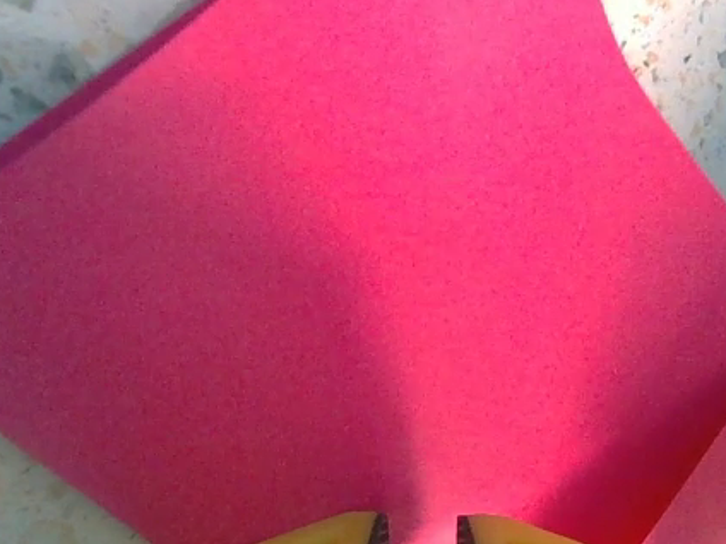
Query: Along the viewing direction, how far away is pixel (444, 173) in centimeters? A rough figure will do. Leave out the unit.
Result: 9
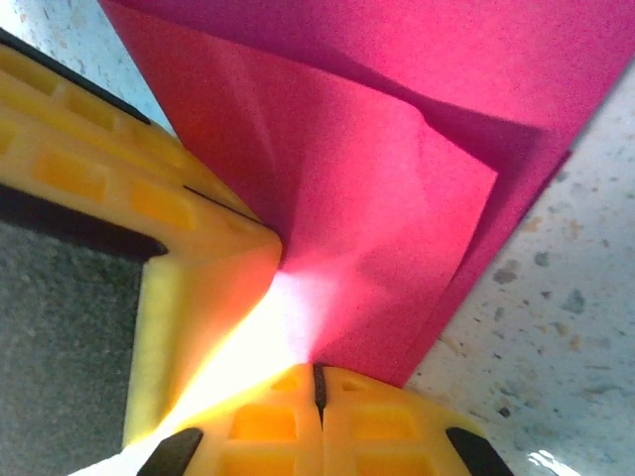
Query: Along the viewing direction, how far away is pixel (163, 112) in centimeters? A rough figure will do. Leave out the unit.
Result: 9
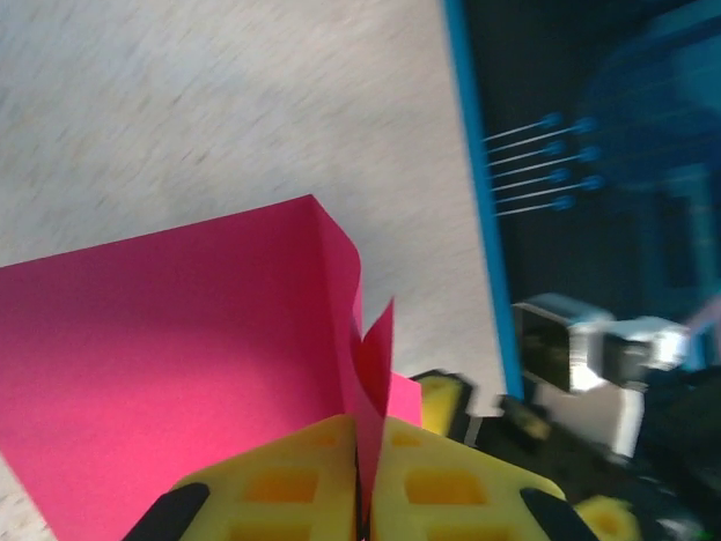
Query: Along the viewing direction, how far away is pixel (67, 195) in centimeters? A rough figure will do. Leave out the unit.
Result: 24
